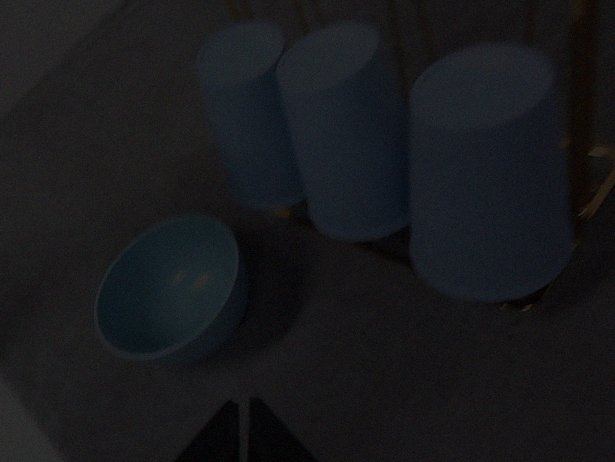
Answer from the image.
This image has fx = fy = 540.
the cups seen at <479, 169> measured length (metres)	0.127
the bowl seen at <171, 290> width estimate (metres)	0.117
